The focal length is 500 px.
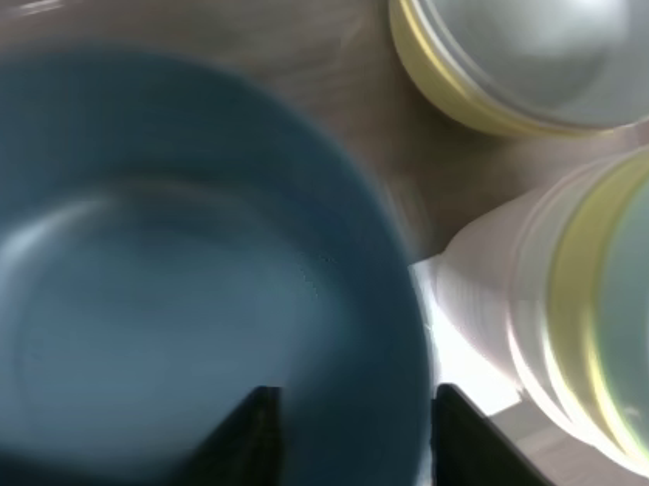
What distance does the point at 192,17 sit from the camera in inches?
7.88

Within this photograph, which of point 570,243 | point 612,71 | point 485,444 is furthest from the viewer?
point 612,71

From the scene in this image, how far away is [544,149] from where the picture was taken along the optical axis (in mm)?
222

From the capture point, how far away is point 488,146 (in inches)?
8.53

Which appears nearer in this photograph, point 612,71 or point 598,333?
point 598,333

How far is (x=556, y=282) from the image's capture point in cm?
10.4

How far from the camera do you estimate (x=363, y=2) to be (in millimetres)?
209

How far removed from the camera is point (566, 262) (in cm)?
10.2

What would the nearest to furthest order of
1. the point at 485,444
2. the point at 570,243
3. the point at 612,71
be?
the point at 485,444, the point at 570,243, the point at 612,71

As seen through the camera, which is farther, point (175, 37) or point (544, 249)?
point (175, 37)

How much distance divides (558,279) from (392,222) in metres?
0.106

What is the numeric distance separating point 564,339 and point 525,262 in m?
0.025

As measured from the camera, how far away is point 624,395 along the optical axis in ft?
0.280

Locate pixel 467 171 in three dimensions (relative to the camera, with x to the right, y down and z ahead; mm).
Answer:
(62, -31, 215)

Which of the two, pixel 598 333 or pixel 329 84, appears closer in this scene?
pixel 598 333

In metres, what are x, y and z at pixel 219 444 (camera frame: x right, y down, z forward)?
(-0.015, 0.029, 0.073)

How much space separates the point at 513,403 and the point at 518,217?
4.15 inches

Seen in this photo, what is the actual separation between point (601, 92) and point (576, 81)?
1.2 centimetres

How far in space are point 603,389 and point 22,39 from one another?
0.221 meters

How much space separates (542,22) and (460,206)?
0.082 m

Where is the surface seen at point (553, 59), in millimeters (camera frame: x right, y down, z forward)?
(93, -75, 198)

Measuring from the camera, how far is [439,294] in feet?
0.679

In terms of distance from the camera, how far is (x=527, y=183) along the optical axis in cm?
22.0
